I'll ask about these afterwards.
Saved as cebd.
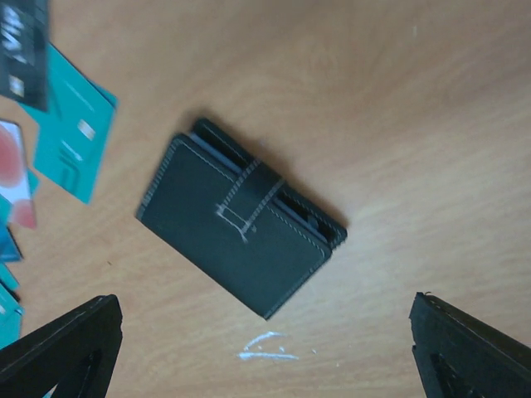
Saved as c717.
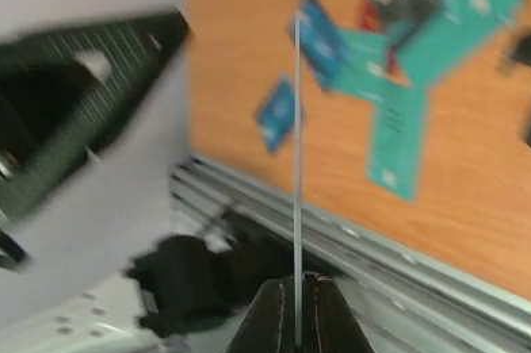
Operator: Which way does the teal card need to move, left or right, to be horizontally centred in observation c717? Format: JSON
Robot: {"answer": "left"}
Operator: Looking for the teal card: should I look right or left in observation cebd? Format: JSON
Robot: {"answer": "left"}
